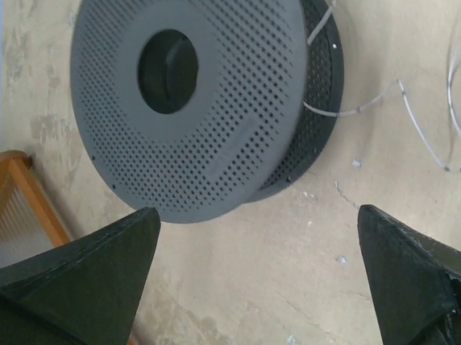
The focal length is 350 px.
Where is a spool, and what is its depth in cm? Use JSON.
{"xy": [201, 53], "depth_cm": 20.7}
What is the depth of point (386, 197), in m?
0.230
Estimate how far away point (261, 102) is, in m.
0.190
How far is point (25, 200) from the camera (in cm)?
43.0
